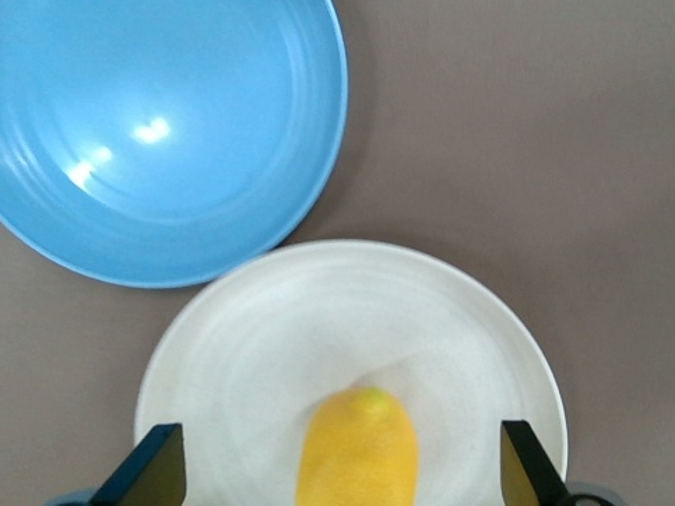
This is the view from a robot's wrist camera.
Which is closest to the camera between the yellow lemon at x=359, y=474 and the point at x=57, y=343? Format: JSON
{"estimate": "yellow lemon at x=359, y=474"}

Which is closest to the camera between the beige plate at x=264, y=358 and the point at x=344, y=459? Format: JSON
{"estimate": "point at x=344, y=459"}

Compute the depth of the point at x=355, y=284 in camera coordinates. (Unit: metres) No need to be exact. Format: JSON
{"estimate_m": 0.28}

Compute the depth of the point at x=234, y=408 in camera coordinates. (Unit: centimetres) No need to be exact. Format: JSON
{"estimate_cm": 30}

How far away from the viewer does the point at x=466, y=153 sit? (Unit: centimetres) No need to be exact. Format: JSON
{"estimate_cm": 27}

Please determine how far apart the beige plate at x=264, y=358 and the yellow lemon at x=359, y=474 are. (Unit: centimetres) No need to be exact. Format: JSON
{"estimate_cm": 8}

